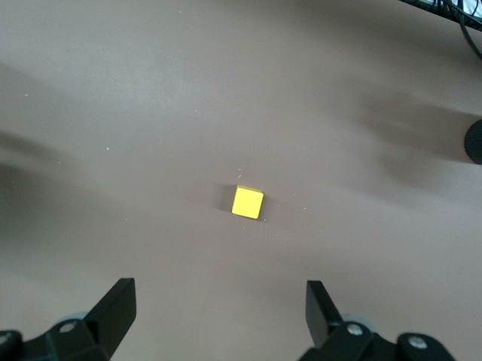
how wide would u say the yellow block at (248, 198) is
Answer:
5.0 centimetres
